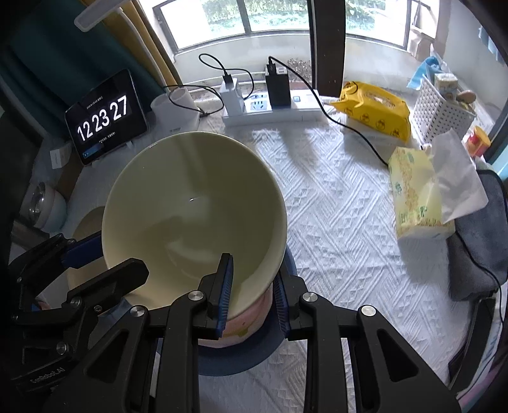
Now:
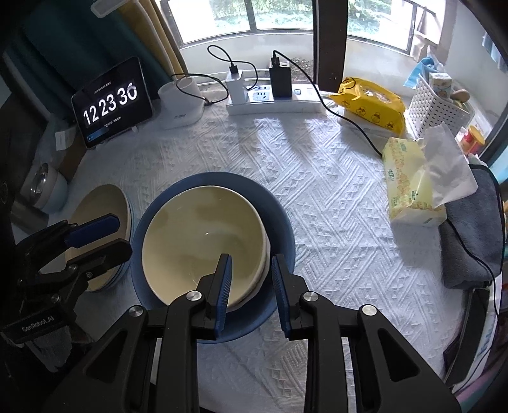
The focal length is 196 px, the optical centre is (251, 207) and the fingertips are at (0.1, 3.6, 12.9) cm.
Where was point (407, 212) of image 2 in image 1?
[415, 229]
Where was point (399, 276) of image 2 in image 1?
[406, 294]
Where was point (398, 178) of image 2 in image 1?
[406, 192]
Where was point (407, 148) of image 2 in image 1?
[415, 159]
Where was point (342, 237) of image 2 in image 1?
[348, 258]
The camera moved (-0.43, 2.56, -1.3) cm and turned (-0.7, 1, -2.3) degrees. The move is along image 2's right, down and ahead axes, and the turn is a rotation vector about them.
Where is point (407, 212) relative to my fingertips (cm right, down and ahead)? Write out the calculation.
Match in image 1: (415, 229)
Lens distortion: too large to triangulate
Estimated depth: about 18.6 cm
Right of the camera: about 19.3 cm
Down from the camera: about 0.6 cm
From the fingertips = (right, down, depth) - fingertips = (19.3, 0.6, 18.6) - (0.1, 3.6, 12.9) = (19.2, -3.0, 5.7) cm
If I closed now, would that point be between the fingertips? no
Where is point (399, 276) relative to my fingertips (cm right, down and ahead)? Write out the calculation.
Match in image 1: (406, 294)
Lens distortion: too large to triangulate
Estimated depth: about 18.8 cm
Right of the camera: about 19.2 cm
Down from the camera: about 9.0 cm
From the fingertips = (right, down, depth) - fingertips = (19.2, 9.0, 18.8) - (0.1, 3.6, 12.9) = (19.1, 5.4, 5.9) cm
If I closed now, would that point be between the fingertips? no
